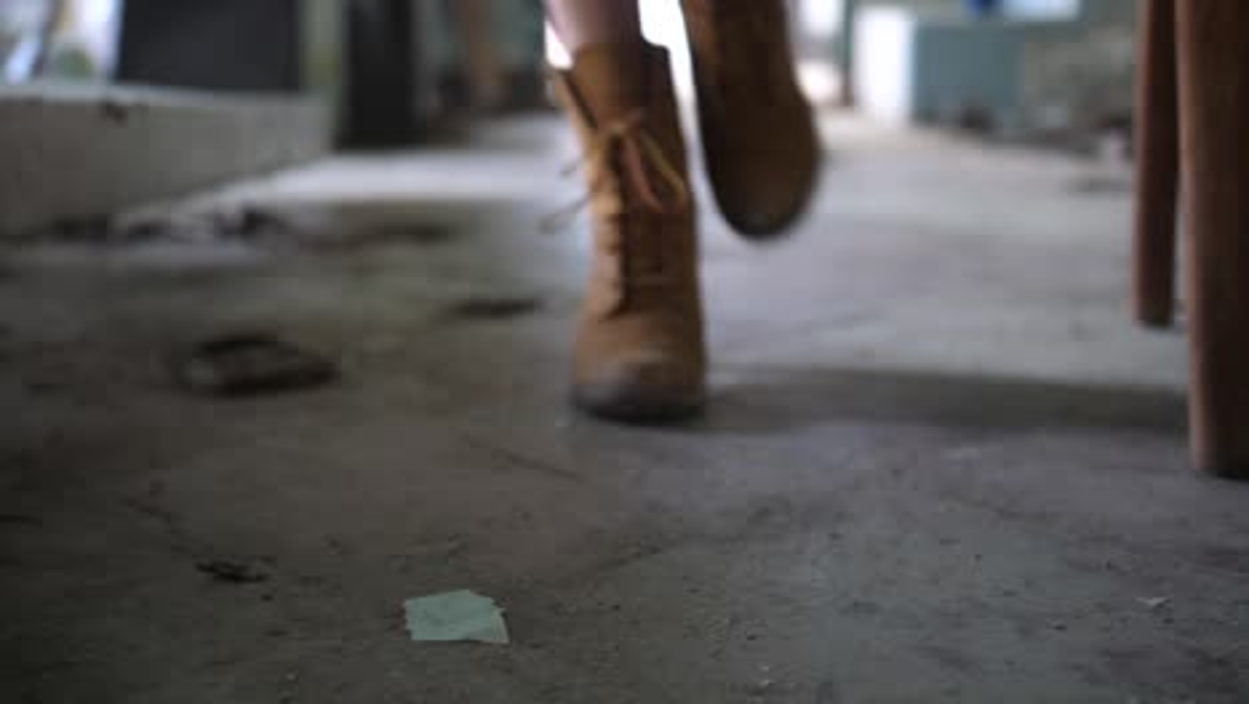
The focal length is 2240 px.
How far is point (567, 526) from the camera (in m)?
1.198
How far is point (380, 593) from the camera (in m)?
1.114
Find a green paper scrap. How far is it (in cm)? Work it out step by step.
Pixel: (455, 620)
Endpoints: (404, 612), (505, 625)
Size in the image = √((505 - 404)² + (625 - 612)²) = 102 px
Actual size ≈ 5.0 cm
Depth = focal length × actual size / size in the image = 2240 × 5.0 / 102 = 109.8 cm
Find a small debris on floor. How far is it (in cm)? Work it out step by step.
Pixel: (249, 366)
Endpoints: (169, 366), (337, 369)
Size in the image = √((337 - 169)² + (369 - 366)²) = 168 px
Actual size ≈ 11.1 cm
Depth = focal length × actual size / size in the image = 2240 × 11.1 / 168 = 148.0 cm
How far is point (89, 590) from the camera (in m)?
1.114
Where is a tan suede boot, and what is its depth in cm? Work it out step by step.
Pixel: (636, 241)
Endpoints: (623, 46), (649, 422)
Size in the image = √((649 - 623)² + (422 - 46)²) = 377 px
Actual size ≈ 24.0 cm
Depth = focal length × actual size / size in the image = 2240 × 24.0 / 377 = 142.6 cm
